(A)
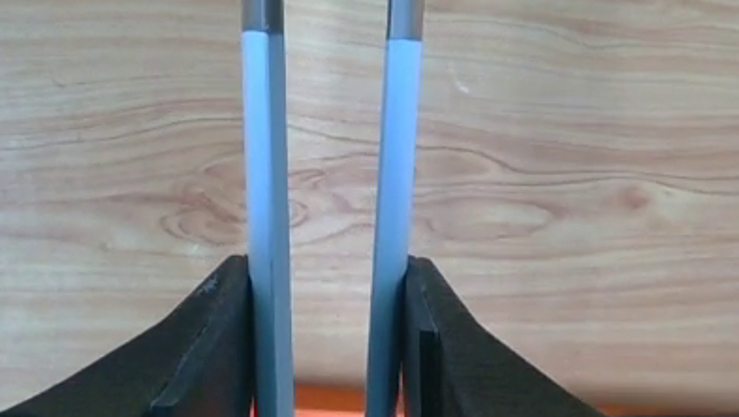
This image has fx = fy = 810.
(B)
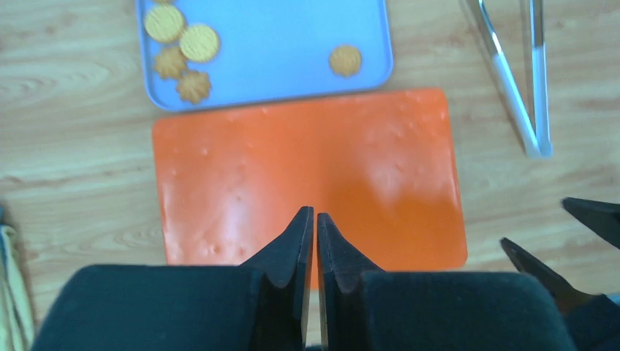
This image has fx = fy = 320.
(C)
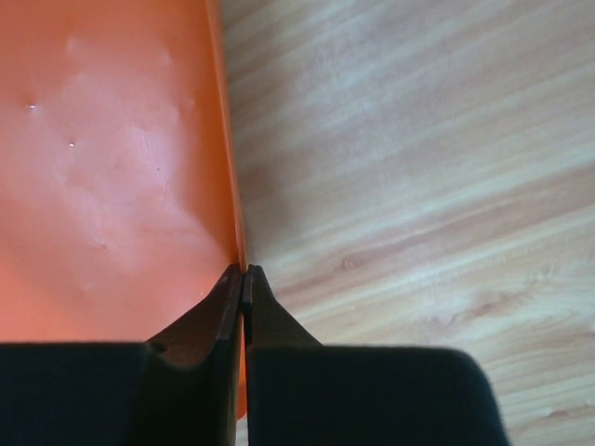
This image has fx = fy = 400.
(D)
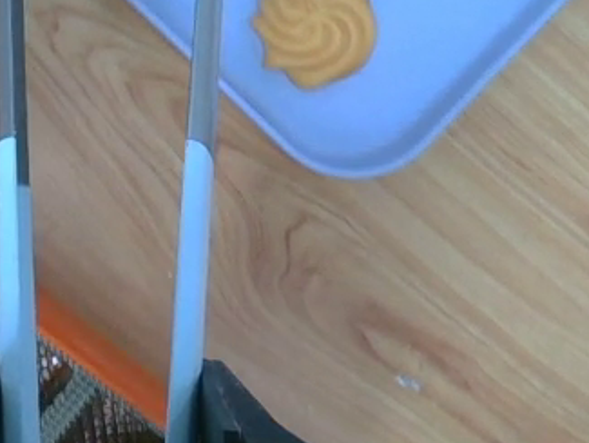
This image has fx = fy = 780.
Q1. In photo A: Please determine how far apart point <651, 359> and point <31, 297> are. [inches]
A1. 8.6 inches

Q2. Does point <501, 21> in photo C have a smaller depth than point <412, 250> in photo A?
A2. yes

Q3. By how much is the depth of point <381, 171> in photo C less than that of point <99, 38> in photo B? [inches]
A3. 10.0 inches

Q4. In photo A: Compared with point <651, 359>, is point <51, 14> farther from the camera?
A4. no

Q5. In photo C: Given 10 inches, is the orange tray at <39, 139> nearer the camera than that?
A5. yes

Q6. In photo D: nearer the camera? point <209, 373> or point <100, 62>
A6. point <209, 373>

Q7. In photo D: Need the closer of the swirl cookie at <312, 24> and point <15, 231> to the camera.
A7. point <15, 231>

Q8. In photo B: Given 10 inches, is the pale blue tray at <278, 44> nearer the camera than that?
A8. no

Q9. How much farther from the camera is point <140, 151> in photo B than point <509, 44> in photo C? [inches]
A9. 10.8 inches

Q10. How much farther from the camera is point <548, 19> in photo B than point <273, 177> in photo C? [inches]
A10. 11.4 inches

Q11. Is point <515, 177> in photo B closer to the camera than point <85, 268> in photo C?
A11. no

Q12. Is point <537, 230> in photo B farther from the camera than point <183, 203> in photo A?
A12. yes

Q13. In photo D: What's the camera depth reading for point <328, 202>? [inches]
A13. 11.4 inches

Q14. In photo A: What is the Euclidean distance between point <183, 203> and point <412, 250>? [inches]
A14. 3.0 inches

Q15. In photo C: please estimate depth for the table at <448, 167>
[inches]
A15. 5.5 inches

